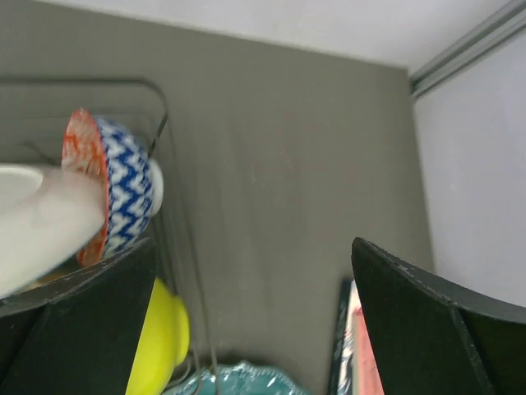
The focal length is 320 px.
Query: What's the approach distance from the fingertips to the white plate located at (70, 207)? (Unit: cm) Just the number.
Result: 4.2
Query: Find the distance between the teal scalloped plate located at (243, 378) and the camera. (Unit: cm) Just the number.
Result: 31.4
Query: left or right for the white plate located at (70, 207)
Result: left
